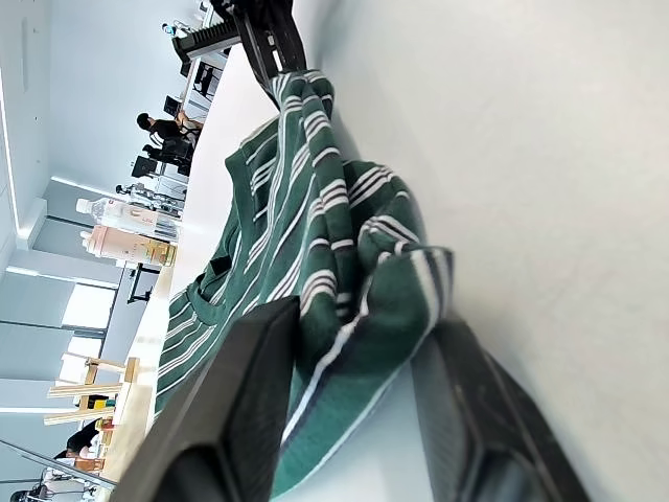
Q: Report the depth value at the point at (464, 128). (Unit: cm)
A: Looks like 11.0 centimeters.
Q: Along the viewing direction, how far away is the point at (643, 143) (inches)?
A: Maybe 2.9 inches.
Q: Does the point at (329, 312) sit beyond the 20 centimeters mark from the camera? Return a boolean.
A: False
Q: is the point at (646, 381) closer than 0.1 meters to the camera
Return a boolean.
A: True
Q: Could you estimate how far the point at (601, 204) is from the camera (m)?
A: The depth is 0.078 meters.
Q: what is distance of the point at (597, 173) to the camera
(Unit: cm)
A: Its depth is about 7.9 centimeters.
